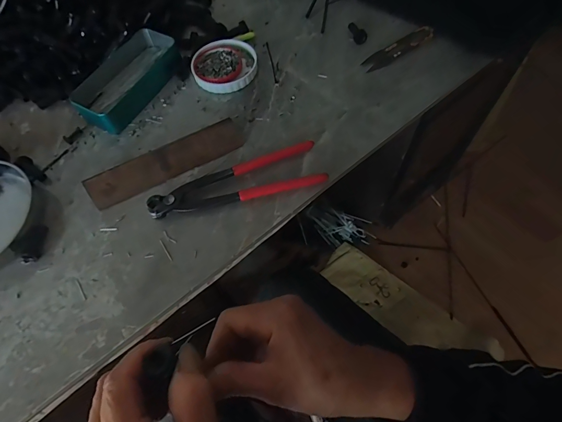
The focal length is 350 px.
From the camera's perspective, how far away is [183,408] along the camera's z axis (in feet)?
0.629

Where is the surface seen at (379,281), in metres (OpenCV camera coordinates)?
(0.320, 0.230, 1.152)

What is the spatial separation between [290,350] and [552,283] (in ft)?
4.030

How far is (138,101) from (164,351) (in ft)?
1.206

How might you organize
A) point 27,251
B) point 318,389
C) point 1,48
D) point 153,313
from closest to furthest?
point 318,389
point 153,313
point 27,251
point 1,48

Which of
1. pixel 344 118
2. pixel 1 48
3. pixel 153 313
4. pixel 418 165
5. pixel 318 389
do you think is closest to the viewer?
pixel 318 389

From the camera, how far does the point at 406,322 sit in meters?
1.081

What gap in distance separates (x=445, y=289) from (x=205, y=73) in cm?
103.5

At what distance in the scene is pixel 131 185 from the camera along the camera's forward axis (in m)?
0.410

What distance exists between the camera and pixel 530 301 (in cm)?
112.4

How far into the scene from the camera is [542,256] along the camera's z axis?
1.137 m

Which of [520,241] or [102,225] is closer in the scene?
[102,225]

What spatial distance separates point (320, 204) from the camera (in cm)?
121.6

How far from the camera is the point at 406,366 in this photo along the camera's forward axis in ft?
0.836

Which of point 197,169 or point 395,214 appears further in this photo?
point 395,214

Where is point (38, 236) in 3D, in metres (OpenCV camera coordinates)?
(-0.270, 0.028, 0.396)

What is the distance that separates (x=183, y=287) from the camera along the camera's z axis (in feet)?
1.174

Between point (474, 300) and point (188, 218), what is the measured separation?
1.101 m

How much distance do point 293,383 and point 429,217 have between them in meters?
1.162

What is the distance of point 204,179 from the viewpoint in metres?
0.405

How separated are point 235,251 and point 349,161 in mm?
168

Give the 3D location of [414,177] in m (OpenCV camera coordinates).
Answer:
(0.461, -0.116, 1.218)

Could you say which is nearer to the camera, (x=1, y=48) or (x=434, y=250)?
(x=1, y=48)
